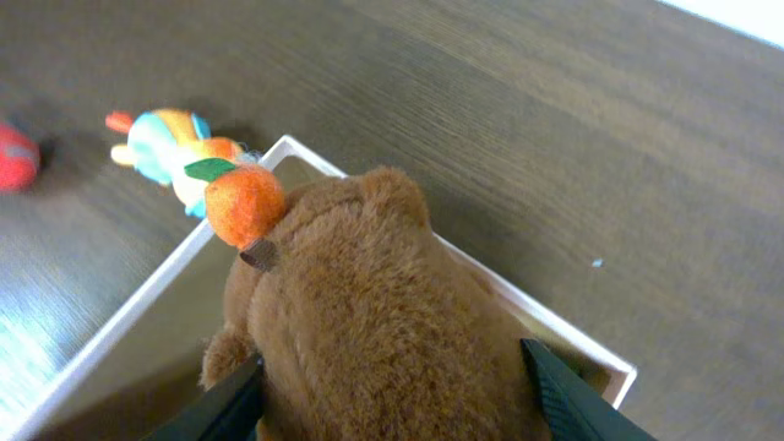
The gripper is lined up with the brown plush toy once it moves 0 cm to the left and 2 cm up.
